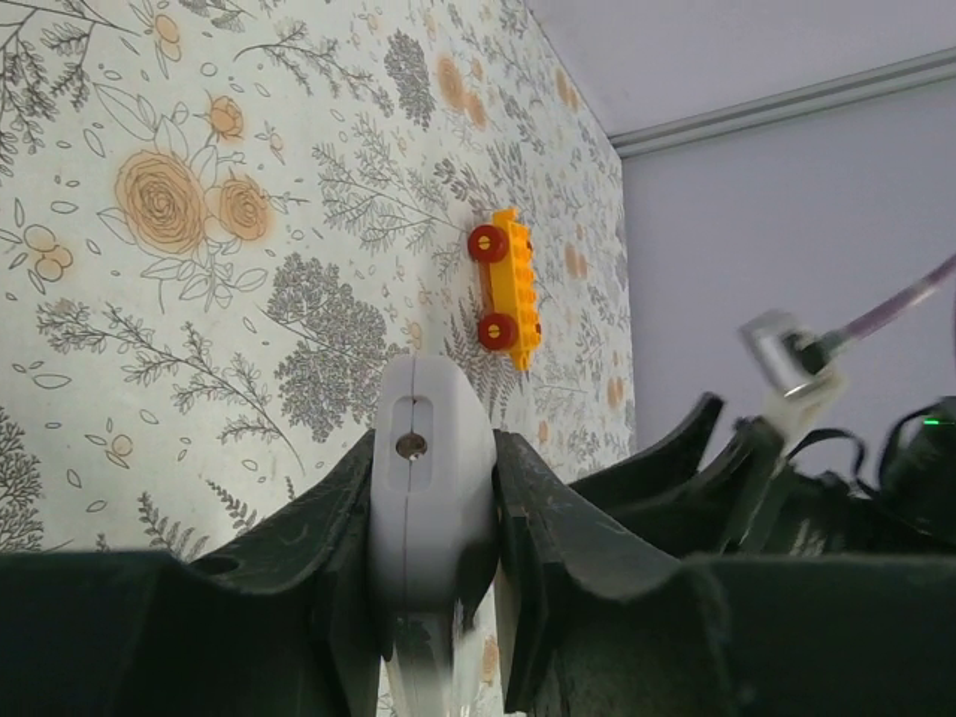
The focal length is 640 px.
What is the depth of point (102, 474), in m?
0.212
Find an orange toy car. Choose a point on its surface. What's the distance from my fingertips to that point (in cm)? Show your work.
Where the fingertips would meet: pixel (449, 446), depth ≈ 14.9 cm
Orange toy car: pixel (510, 332), depth ≈ 45.7 cm
Ahead = object depth - fingertip depth = 45.7 - 14.9 = 30.8 cm
Right of the fingertips ≈ 3.9 cm
Down from the fingertips ≈ -4.2 cm
Straight-line distance = sqrt(ahead^2 + right^2 + down^2) = sqrt(30.8^2 + 3.9^2 + (-4.2)^2) = 31.3 cm
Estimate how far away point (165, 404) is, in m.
0.236
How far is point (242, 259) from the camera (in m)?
0.276
